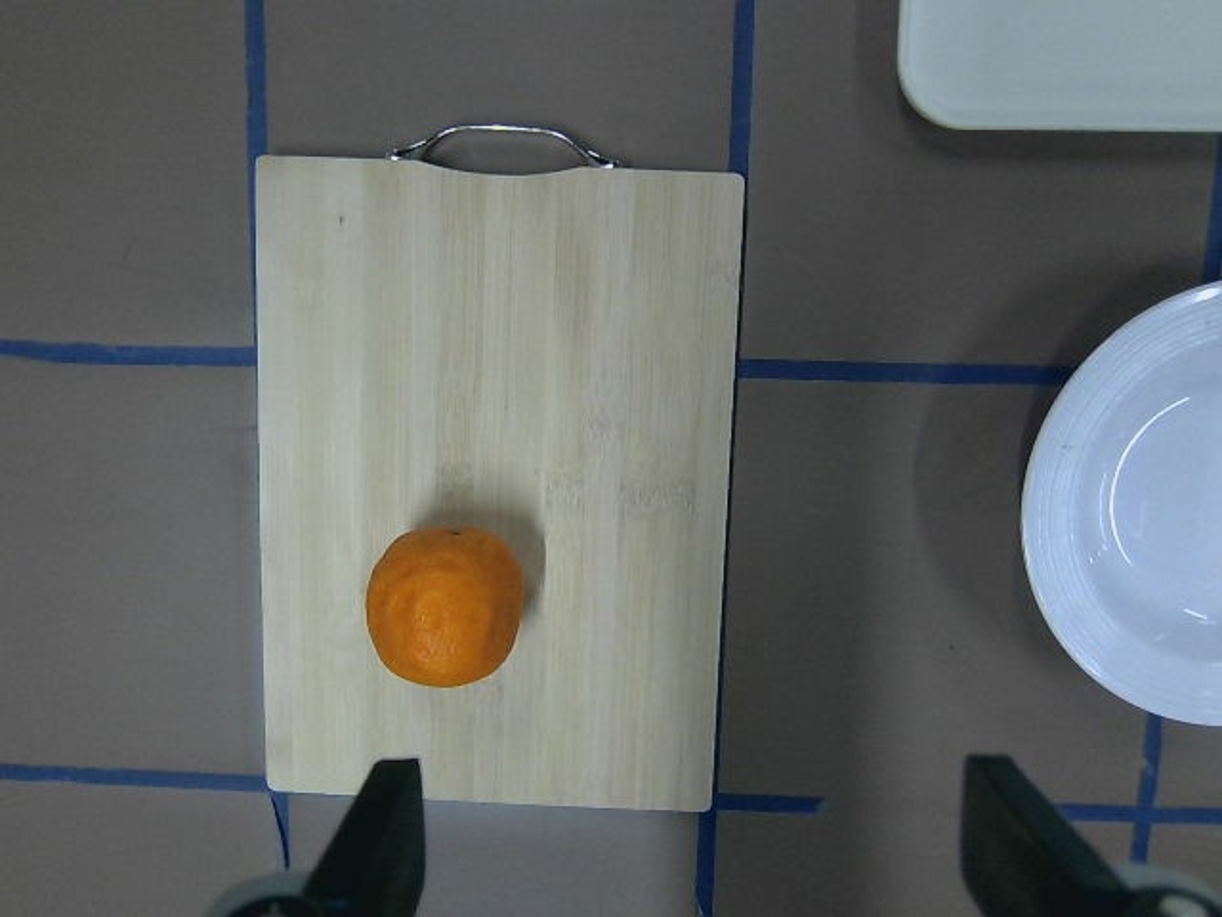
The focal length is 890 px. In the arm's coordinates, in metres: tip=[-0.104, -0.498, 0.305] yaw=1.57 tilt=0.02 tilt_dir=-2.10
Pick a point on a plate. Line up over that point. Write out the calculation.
Plate: at (1121, 488)
Where the gripper would land: (652, 511)
Offset right in the picture ≈ 0.240 m
Offset up in the picture ≈ 0.008 m
Picture right, in the arm's axes = (cos(yaw), sin(yaw)) = (cos(1.57), sin(1.57)) = (0.001, 1.000)
Picture up, in the arm's axes = (-sin(yaw), cos(yaw)) = (-1.000, 0.001)
Move = offset right × picture right + offset up × picture up = 0.240 × (0.001, 1.000) + 0.008 × (-1.000, 0.001) = (-0.008, 0.240) m
Target = tip + move = (-0.104, -0.498) + (-0.008, 0.240) = (-0.112, -0.258) m
Length of the move = √((-0.008)² + 0.240²) = 0.240 m
Lined up already (within 0.02 m)? 0.240 ≥ 0.02, so no
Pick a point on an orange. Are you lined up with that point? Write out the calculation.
Orange: at (447, 591)
Where the gripper would land: (652, 511)
Offset right in the picture ≈ -0.094 m
Offset up in the picture ≈ -0.024 m
Picture right, in the arm's axes = (cos(yaw), sin(yaw)) = (cos(1.57), sin(1.57)) = (0.001, 1.000)
Picture up, in the arm's axes = (-sin(yaw), cos(yaw)) = (-1.000, 0.001)
Move = offset right × picture right + offset up × picture up = -0.094 × (0.001, 1.000) + (-0.024) × (-1.000, 0.001) = (0.024, -0.094) m
Target = tip + move = (-0.104, -0.498) + (0.024, -0.094) = (-0.080, -0.592) m
Length of the move = √(0.024² + (-0.094)²) = 0.097 m
Lined up (within 0.02 m)? 0.097 ≥ 0.02, so no
